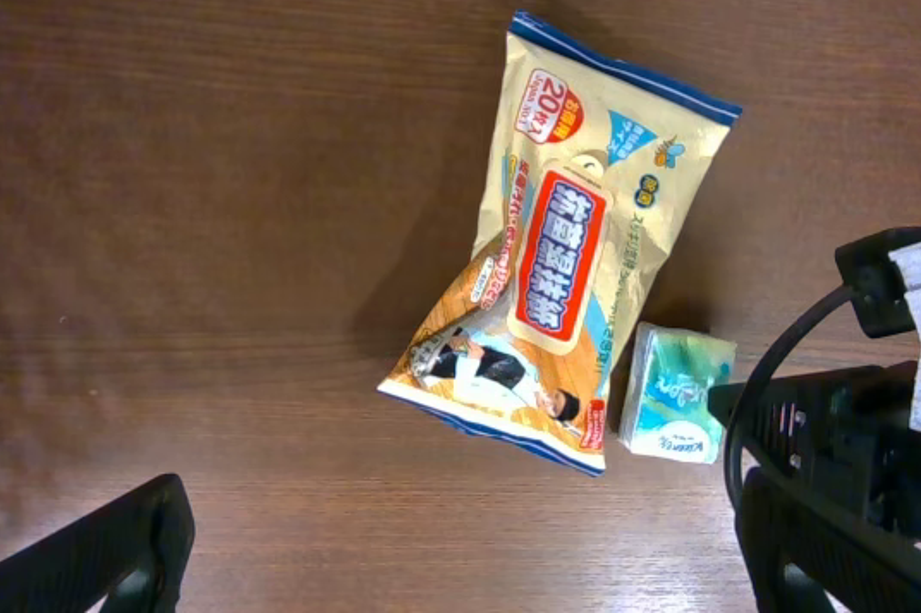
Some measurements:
Query: For horizontal centring in the photo, must the snack packet seen at column 610, row 133 travel left or right?
Result: left
Query: In the image, does the small packet seen at column 683, row 361 appear up or down from the snack packet seen at column 610, row 133?
Result: down
Query: gripper needs to line up with the small packet seen at column 683, row 361 — move left or right?
Result: right
